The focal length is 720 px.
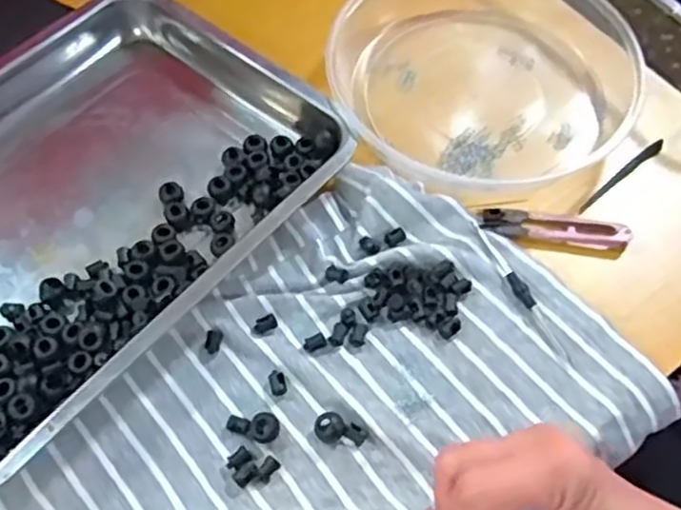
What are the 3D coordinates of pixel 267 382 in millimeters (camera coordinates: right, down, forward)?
(-45, 79, 448)

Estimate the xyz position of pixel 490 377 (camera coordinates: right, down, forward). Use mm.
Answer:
(93, 76, 450)

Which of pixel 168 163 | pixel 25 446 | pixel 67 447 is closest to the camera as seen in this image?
pixel 25 446

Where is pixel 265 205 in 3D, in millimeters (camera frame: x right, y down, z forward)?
(-52, -34, 498)

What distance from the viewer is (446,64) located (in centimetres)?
57.1

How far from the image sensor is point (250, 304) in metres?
0.470

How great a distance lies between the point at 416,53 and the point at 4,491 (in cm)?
42.2

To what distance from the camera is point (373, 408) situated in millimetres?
436

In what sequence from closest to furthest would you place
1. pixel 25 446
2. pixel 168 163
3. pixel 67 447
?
pixel 25 446 → pixel 67 447 → pixel 168 163

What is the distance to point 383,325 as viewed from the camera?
0.466 meters

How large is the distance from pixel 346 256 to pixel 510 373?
13.1cm

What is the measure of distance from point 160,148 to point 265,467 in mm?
250

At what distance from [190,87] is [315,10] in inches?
5.29

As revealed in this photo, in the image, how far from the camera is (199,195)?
1.671 feet

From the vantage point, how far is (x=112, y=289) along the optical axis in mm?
467

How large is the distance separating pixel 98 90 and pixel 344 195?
0.715ft

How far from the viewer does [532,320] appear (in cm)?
46.6

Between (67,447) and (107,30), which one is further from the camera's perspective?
(107,30)

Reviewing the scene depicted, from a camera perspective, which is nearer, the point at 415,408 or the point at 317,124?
the point at 415,408

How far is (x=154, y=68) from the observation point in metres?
0.574

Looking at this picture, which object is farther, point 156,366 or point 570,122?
point 570,122

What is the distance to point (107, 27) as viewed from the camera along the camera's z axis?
57.6 cm

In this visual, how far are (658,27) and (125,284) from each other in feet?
1.588
